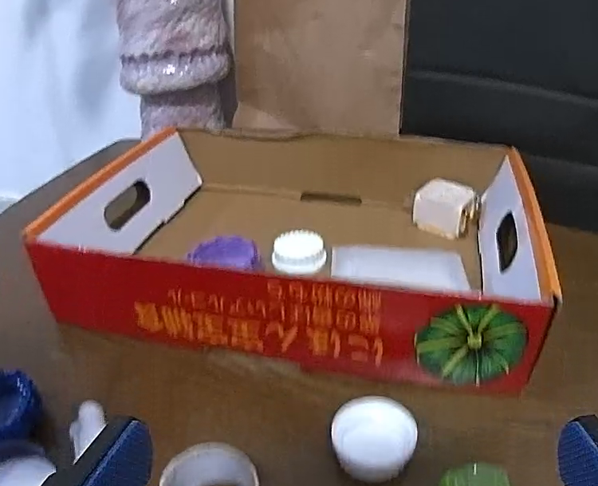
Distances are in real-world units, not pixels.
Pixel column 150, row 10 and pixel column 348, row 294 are 39.6 cm apart.
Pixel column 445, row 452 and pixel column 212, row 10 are 48.3 cm apart.
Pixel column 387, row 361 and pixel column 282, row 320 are 6.1 cm apart.
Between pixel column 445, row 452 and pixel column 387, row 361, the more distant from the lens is pixel column 387, row 361.
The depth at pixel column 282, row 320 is 25.8 cm.
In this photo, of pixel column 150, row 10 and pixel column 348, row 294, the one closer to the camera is pixel column 348, row 294.
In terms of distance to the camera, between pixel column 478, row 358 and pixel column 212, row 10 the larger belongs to pixel column 212, row 10.
